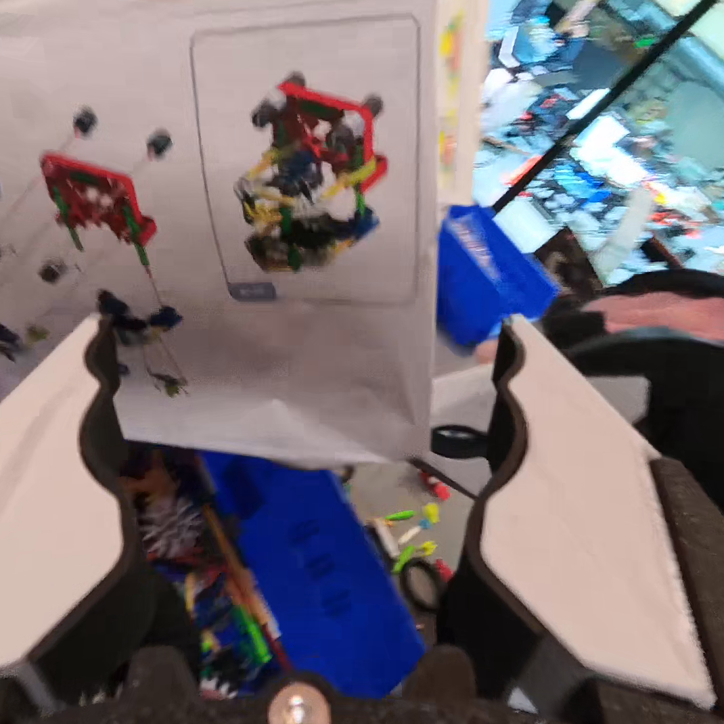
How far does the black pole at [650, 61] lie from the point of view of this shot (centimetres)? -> 156.2 centimetres
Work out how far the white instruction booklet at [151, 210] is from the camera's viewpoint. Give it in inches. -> 5.3 inches
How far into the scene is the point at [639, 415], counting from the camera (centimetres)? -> 19.9 centimetres
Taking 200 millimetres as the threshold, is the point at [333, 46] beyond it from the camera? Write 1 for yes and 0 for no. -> 0
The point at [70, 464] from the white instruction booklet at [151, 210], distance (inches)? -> 3.1 inches
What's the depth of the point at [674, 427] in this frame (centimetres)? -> 19.7 centimetres
